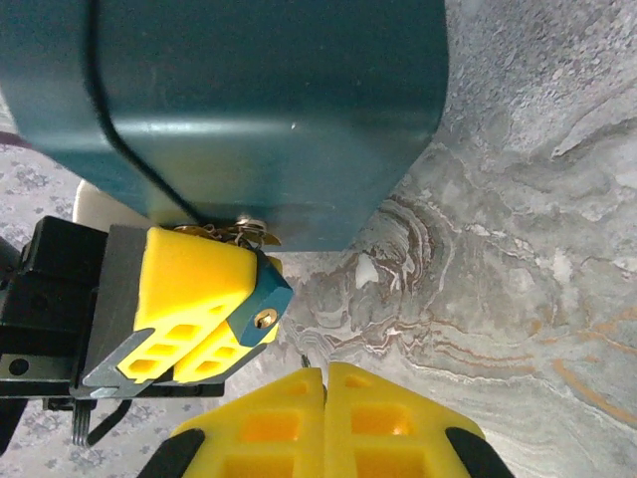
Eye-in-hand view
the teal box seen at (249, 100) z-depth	0.062 m
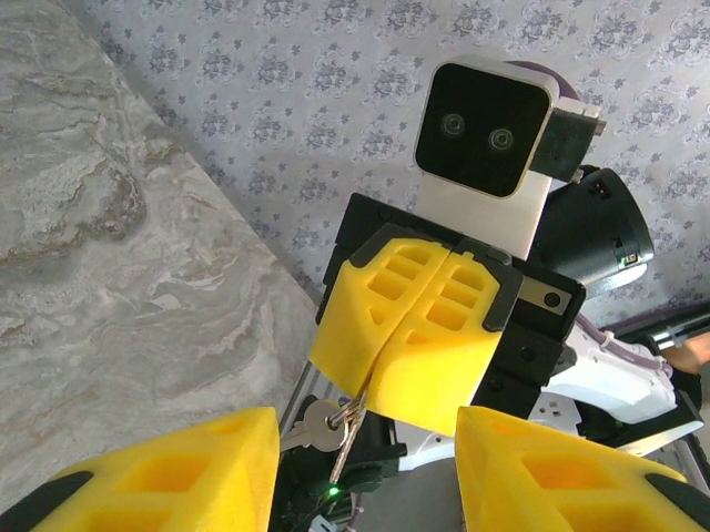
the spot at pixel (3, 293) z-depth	0.360 m
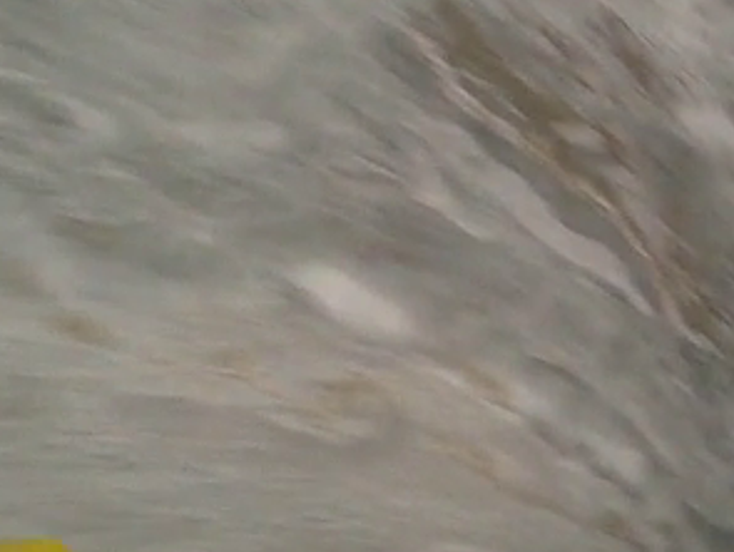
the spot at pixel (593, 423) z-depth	0.272 m
